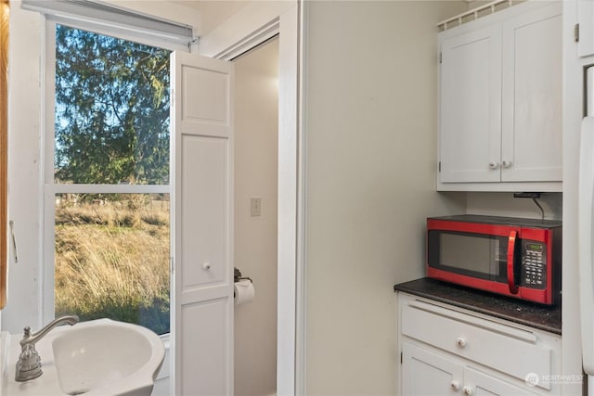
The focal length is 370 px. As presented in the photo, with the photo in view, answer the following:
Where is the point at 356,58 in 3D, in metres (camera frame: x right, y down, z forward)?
(0.25, -0.59, 1.57)

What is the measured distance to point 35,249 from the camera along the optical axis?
170 cm

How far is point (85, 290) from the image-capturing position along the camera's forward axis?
1885mm

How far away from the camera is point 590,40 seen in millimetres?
1136

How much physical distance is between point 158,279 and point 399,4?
191 cm

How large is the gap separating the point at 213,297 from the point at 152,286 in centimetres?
44

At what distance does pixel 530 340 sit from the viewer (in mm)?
1295

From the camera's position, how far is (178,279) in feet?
5.84

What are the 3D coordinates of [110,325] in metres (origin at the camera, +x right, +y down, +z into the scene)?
(-0.75, 0.52, 1.51)

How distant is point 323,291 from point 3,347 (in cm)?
106

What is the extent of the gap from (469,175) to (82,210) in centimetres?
191

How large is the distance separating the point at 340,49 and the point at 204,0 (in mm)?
1007

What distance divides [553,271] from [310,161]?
988 millimetres

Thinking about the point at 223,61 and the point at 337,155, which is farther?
the point at 223,61

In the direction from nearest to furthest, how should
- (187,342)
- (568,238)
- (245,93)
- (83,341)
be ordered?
(568,238)
(83,341)
(187,342)
(245,93)

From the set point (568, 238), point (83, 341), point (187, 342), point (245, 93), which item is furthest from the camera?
point (245, 93)

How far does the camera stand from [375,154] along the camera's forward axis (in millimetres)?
1643

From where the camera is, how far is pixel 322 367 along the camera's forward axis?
4.83 ft

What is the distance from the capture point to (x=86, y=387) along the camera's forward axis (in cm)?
135

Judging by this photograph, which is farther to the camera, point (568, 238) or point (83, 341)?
point (83, 341)

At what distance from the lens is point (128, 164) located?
6.53ft

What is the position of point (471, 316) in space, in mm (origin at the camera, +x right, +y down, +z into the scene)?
(687, 466, 1458)

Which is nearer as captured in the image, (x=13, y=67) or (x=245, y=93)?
(x=13, y=67)
